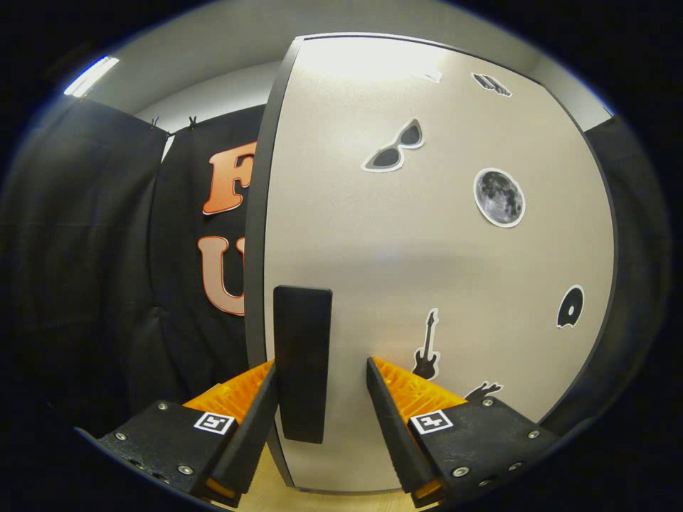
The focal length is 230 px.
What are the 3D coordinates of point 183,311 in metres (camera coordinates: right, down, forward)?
(-0.523, 0.206, 0.625)

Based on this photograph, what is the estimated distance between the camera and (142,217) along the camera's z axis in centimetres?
63.8

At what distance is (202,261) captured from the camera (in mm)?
610

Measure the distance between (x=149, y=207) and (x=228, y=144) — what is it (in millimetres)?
437

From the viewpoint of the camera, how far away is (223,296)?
593mm

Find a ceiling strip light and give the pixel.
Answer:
(91,75)

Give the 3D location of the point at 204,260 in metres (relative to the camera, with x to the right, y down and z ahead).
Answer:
(-0.404, 0.012, 0.606)

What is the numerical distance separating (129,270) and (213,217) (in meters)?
0.435

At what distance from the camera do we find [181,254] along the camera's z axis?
0.626 m

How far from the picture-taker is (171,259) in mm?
634

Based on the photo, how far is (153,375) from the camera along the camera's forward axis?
1.761ft

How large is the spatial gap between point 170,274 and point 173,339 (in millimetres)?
281

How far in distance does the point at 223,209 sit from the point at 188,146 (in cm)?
40.1

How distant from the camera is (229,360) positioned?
1.944 feet

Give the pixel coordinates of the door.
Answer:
(432, 249)

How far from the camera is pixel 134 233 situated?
1.994ft
